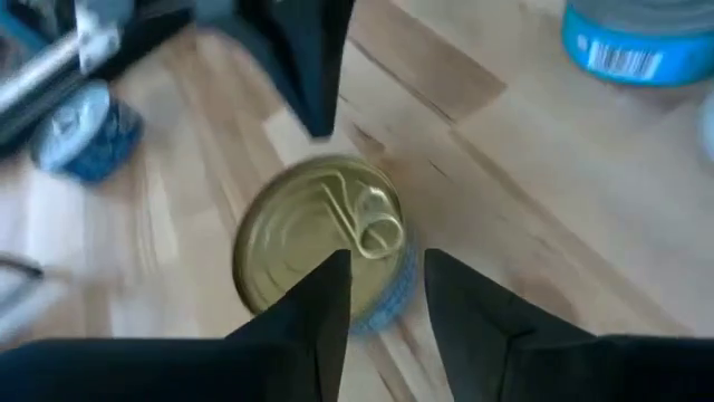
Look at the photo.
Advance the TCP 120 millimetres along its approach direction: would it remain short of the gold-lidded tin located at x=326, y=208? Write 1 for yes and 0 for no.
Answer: 0
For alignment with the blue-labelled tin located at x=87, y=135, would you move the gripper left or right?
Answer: Left.
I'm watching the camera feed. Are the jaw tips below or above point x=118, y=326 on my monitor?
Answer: Above.
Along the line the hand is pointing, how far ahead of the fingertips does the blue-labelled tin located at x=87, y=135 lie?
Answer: 7.2 inches.
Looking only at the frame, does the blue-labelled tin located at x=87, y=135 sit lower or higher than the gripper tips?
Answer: Higher.
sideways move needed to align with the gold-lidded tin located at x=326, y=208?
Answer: Left by 1.0 inches.
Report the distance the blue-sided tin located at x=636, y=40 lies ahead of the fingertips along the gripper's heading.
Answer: 2.8 inches.
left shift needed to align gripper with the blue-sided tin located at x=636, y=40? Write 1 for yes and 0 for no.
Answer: 0
